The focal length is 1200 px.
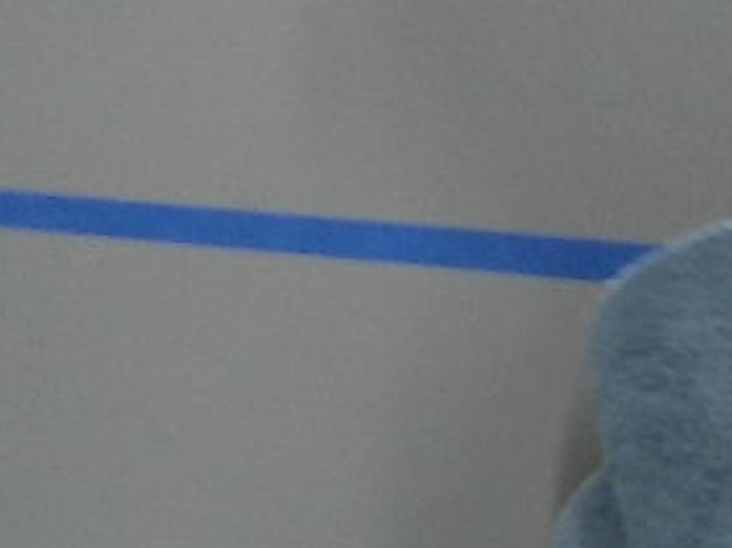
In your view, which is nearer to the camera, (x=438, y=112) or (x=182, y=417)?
(x=438, y=112)

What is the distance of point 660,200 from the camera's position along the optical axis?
286 millimetres

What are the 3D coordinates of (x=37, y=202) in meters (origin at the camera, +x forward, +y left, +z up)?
(0.345, 0.089, 0.020)

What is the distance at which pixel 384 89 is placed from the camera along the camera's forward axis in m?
0.309

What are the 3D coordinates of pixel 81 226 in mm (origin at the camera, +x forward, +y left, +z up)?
(340, 76, 13)

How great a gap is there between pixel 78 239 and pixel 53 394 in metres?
0.043

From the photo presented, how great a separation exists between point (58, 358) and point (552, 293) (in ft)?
0.458

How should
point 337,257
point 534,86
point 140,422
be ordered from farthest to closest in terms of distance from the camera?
point 140,422, point 337,257, point 534,86

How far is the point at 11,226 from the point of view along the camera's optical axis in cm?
34.9

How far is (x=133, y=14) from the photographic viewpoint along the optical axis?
0.332 meters

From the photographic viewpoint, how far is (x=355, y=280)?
315mm

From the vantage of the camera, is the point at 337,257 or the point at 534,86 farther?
the point at 337,257

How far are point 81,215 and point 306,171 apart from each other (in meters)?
0.066

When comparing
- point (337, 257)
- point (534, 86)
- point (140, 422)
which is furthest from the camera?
point (140, 422)

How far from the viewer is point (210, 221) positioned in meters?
0.327

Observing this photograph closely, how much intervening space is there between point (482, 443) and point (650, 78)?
0.101 metres

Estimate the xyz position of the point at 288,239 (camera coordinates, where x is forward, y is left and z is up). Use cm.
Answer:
(31.9, 2.0, 0.9)

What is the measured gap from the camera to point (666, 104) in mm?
284

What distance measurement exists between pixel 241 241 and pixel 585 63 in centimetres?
10.2

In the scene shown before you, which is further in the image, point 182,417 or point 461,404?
point 182,417

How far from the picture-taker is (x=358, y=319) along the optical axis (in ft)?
1.033

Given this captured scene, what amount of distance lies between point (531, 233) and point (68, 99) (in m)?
0.135

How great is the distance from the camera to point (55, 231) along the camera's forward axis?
34.4 cm
